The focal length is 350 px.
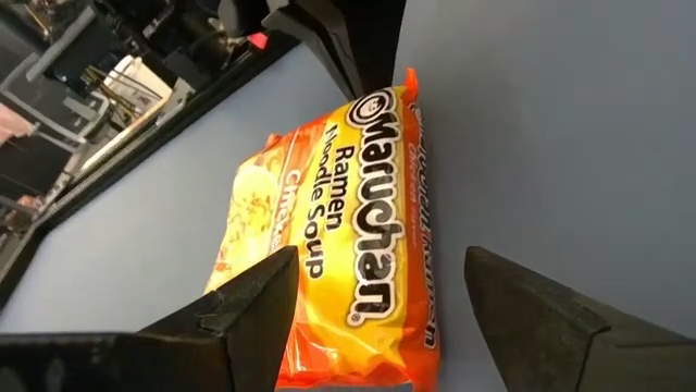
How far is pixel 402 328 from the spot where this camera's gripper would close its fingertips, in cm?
2.0

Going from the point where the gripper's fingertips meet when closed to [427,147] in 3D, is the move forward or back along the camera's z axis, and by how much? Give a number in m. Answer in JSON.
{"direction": "forward", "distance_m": 0.046}

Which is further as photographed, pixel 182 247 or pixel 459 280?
pixel 182 247

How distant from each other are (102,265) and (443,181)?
31.6 cm

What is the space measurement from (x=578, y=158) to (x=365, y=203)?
2.81 inches

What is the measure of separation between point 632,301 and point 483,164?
0.06 m

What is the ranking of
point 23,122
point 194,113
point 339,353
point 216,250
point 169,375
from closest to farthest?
point 169,375 < point 339,353 < point 216,250 < point 194,113 < point 23,122

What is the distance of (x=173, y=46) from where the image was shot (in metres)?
0.35

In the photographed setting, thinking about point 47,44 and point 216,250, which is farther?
point 47,44

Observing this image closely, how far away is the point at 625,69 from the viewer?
0.395ft

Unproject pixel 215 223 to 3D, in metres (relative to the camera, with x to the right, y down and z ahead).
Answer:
(-0.089, 0.016, 0.232)

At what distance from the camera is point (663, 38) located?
4.66 inches

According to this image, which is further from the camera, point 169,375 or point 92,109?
point 92,109

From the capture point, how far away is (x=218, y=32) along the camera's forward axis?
375 millimetres

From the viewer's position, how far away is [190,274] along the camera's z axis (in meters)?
0.22

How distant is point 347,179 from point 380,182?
14mm

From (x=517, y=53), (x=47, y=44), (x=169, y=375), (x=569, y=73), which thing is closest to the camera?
(x=169, y=375)

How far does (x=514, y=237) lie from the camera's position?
0.11 m

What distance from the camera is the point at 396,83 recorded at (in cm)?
19.5

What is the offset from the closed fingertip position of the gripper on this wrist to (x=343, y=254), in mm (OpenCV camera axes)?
(-13, 0, 10)

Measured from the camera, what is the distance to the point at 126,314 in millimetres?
238

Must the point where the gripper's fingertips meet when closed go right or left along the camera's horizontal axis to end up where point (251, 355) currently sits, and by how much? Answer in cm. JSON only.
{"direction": "left", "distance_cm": 3.0}

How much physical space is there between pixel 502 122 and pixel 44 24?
104.8 cm

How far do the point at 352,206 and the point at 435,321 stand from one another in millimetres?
48

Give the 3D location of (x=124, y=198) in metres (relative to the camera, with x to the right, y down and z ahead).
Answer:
(-0.243, -0.001, 0.375)

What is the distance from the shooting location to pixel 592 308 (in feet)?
0.22

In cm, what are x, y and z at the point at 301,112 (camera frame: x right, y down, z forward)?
(-3.4, -6.0, 24.4)
